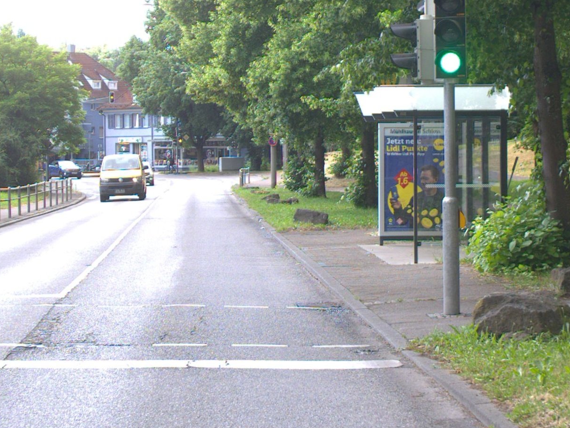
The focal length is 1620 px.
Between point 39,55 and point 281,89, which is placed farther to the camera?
point 39,55

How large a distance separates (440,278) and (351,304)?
3081 mm

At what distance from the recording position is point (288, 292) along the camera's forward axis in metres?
21.3

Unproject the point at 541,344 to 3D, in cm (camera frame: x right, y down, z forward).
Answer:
(206, 104, 1308)

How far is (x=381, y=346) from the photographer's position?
14513mm

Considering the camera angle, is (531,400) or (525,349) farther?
(525,349)

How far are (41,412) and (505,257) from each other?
37.2ft

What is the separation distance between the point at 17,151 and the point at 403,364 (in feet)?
198

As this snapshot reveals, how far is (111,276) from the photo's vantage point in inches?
936

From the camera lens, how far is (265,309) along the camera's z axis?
1827 centimetres

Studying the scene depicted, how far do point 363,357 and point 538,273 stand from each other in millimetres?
7234

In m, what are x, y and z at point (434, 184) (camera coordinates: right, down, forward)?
(2.67, -0.53, 28.99)

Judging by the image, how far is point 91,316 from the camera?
1723 cm

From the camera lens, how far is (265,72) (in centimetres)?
4310

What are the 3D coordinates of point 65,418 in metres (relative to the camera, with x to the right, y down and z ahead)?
(-1.39, 1.29, 10.19)

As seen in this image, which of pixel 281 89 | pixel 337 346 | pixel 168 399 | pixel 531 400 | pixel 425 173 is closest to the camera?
pixel 531 400

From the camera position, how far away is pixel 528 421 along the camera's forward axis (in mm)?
9292

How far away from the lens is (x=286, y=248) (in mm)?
32053

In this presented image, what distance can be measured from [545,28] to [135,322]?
7.15 metres

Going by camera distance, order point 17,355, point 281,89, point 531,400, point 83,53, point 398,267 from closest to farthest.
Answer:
point 531,400 < point 17,355 < point 398,267 < point 281,89 < point 83,53

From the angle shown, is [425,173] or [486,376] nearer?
[486,376]

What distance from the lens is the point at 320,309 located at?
1846 cm

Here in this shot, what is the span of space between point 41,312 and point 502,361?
7200 millimetres
